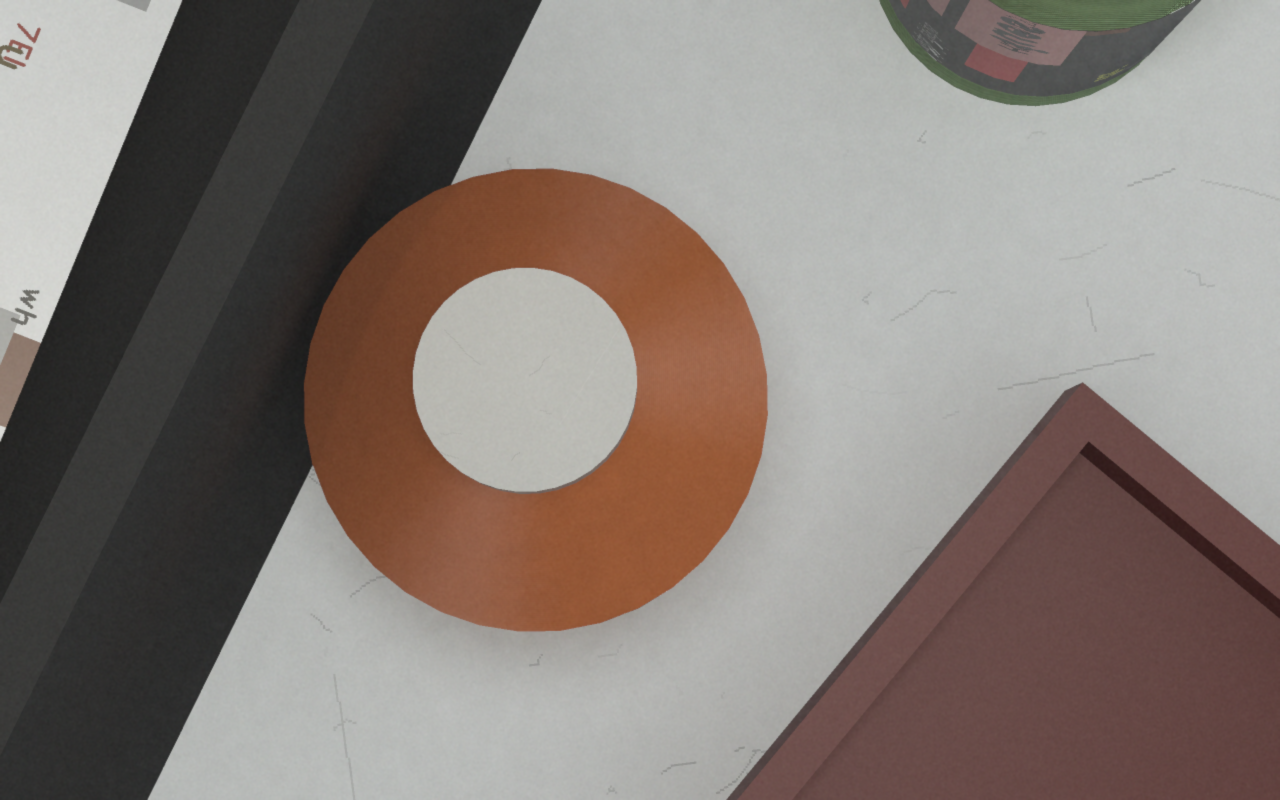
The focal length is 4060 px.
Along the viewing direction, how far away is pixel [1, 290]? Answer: about 24.7 in
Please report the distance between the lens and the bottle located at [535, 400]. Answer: about 21.3 in
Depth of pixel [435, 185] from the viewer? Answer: about 27.7 in
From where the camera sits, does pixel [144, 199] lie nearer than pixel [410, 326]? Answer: no
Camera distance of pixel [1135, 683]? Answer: about 28.5 in
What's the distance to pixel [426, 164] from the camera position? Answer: about 26.4 in
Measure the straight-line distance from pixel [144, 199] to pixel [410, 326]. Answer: about 6.5 in
